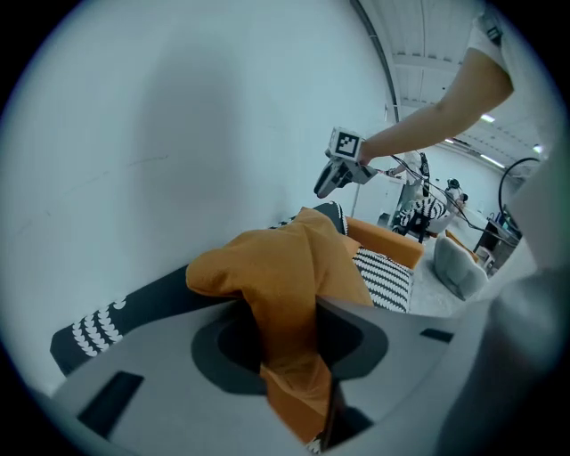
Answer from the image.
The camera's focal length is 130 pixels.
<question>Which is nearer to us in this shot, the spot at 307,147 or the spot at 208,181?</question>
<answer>the spot at 208,181</answer>
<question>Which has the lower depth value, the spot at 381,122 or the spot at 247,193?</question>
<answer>the spot at 247,193</answer>
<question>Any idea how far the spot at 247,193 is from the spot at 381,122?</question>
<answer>57.8 in</answer>
